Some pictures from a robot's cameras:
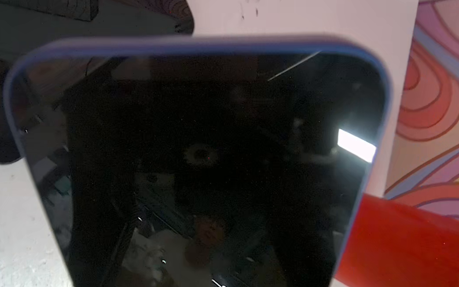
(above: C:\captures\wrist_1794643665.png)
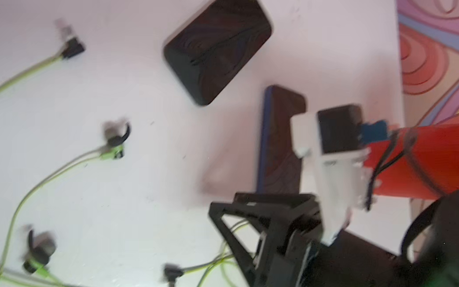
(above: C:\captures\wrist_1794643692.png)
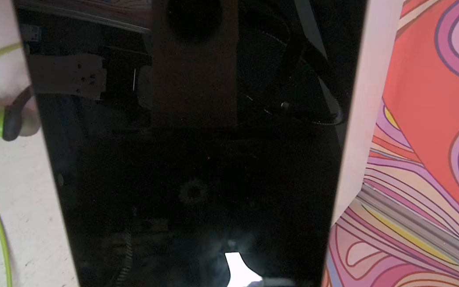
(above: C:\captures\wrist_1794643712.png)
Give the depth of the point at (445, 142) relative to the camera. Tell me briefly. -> I'd estimate 550 mm.
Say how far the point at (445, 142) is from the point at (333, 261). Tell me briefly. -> About 335 mm.
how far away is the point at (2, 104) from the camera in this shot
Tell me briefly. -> It's about 119 mm away.
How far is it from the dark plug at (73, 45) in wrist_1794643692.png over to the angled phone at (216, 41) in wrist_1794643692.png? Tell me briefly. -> They're about 150 mm apart.
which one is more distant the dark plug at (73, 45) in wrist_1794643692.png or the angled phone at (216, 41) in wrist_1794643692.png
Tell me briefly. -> The angled phone is further away.
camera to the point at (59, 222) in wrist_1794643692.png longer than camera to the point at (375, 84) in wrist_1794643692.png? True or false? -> false
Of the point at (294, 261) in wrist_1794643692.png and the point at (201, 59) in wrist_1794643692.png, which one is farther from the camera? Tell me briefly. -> The point at (201, 59) in wrist_1794643692.png is the farther one.
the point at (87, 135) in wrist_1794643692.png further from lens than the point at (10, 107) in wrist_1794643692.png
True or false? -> true
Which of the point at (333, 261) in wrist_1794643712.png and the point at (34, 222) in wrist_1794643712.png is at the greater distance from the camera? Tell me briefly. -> The point at (333, 261) in wrist_1794643712.png is further.
